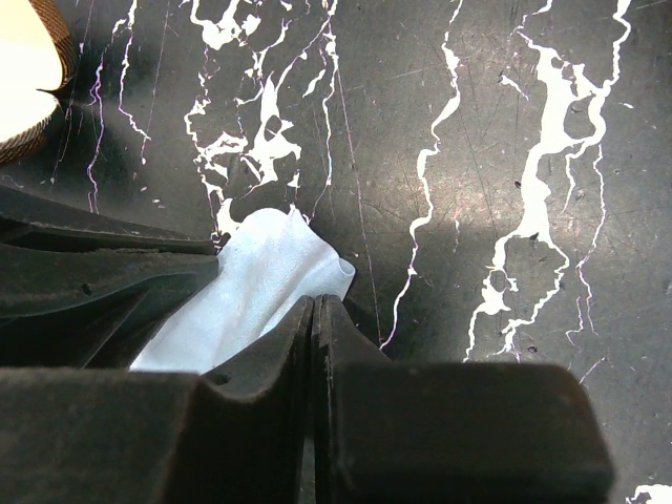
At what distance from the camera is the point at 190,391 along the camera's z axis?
37mm

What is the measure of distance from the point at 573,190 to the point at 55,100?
20.0cm

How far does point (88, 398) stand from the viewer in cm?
3.2

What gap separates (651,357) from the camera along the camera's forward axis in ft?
0.428

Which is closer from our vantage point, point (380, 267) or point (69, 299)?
point (69, 299)

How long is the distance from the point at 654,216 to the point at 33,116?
22.3cm

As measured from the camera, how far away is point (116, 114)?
17.4 centimetres

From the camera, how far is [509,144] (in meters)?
0.138

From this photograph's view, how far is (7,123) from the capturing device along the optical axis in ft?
0.500

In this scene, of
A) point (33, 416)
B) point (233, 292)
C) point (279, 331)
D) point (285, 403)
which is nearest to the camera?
point (33, 416)

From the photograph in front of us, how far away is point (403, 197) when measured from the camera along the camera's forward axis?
14.7 cm

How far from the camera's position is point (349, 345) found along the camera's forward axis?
0.094m

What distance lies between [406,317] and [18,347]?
0.112m

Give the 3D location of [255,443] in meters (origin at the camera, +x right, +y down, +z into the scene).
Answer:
(-0.011, 0.025, 0.055)

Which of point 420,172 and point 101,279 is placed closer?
point 101,279

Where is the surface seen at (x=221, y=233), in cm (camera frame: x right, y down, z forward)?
(-4.6, -0.9, 16.4)

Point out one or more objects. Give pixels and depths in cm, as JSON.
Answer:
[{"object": "cloth", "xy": [252, 284], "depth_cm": 15.8}, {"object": "brown oblong case", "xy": [26, 63], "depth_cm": 16.7}]

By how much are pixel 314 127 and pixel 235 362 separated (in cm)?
10.0
